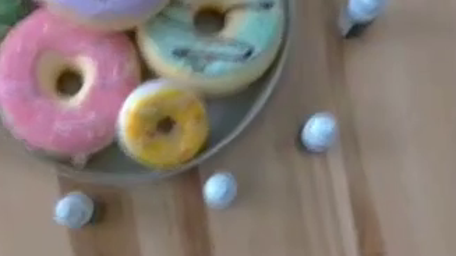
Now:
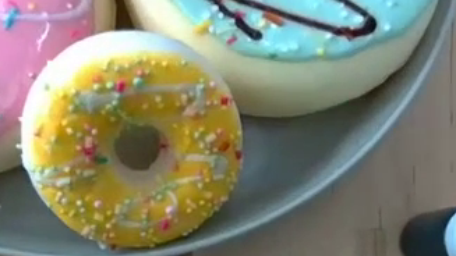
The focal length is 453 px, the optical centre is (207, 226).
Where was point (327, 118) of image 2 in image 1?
[245, 91]
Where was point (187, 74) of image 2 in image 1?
[178, 94]
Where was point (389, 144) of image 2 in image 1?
[282, 93]
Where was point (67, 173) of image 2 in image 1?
[141, 142]
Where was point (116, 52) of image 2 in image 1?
[150, 91]
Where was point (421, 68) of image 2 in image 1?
[280, 62]
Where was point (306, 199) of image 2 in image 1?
[238, 131]
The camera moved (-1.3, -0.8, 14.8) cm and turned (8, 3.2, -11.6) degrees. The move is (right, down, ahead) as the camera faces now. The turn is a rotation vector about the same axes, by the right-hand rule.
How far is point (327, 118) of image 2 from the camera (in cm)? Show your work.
In image 1: (245, 91)
Lens distortion: small
Without the rotation = (245, 91) rotated by (-8, -3.2, 11.6) degrees = (238, 165)
Shift in x = 238 − 327 = -89 px
Pixels from centre = 238 − 207 = 31 px
Depth = (focal length × move right − pixels from centre × move ahead) ÷ shift = (453 × (-1.3) − 31 × 14.8) ÷ (-89) = (-588.9 − 458.8) ÷ (-89) = -1047.7 ÷ (-89) = 11.8 cm
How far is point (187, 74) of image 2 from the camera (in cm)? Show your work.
In image 1: (178, 94)
Lens distortion: small
Without the rotation = (178, 94) rotated by (-8, -3.2, 11.6) degrees = (174, 154)
Shift in y = 154 − 74 = 80 px
Pixels from centre = 154 − 226 = -72 px
Depth = (focal length × move down − pixels from centre × move ahead) ÷ shift = (453 × (-0.8) − (-72) × 14.8) ÷ 80 = (-362.4 − (-1065.6)) ÷ 80 = 703.2 ÷ 80 = 8.8 cm
